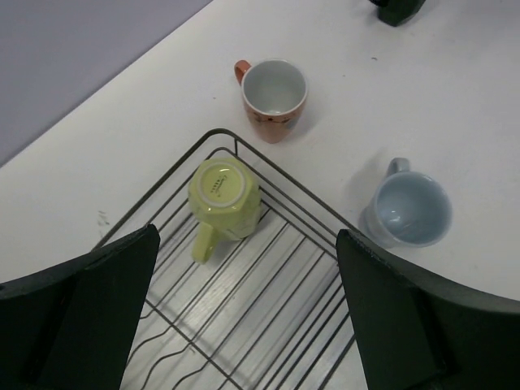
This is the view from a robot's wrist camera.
Query: Putting the brown cup into the spot the light blue mug seen at x=407, y=213 currently occupies means moving it which way in the image, left or right?
Result: Right
Query: Which arrow key, left or right, moves a cursor on this image from the light blue mug seen at x=407, y=213 toward the brown cup?
Result: Left
Query: Reading the picture as a north-up map, is the brown cup further south than the pale yellow mug seen at x=223, y=188?
Result: No
